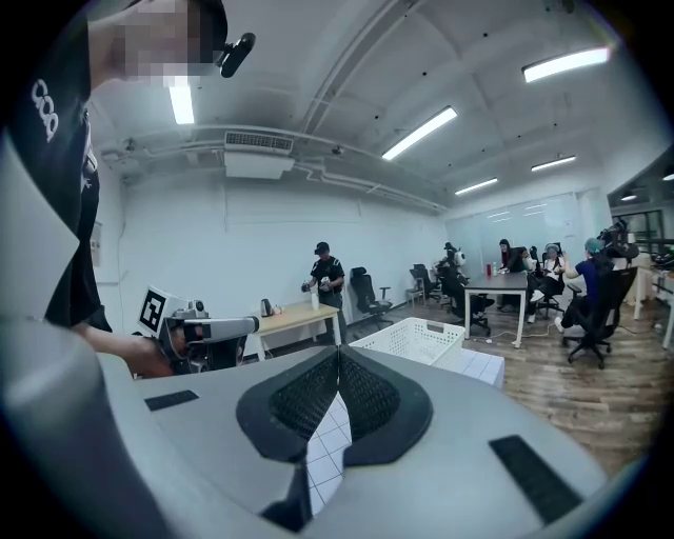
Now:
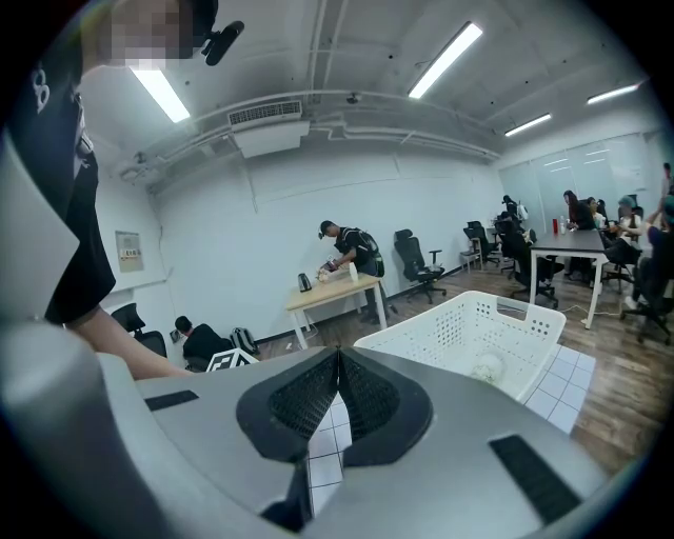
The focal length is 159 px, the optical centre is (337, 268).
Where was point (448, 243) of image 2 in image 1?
[395, 282]
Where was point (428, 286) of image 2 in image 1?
[377, 318]
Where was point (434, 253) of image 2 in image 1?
[384, 289]
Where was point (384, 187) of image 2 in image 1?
[347, 229]
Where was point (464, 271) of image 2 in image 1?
[409, 305]
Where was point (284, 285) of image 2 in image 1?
[243, 309]
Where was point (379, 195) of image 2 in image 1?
[341, 235]
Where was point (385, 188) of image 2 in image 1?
[347, 230]
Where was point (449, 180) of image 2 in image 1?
[401, 228]
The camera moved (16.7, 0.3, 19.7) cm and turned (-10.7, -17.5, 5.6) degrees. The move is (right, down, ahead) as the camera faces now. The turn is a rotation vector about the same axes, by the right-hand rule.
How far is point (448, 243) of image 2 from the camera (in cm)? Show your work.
Match in image 1: (395, 282)
Lens distortion: too large to triangulate
Depth ≈ 294.3 cm
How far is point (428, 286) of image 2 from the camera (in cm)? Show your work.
Match in image 1: (377, 318)
Lens distortion: too large to triangulate
Depth ≈ 261.2 cm
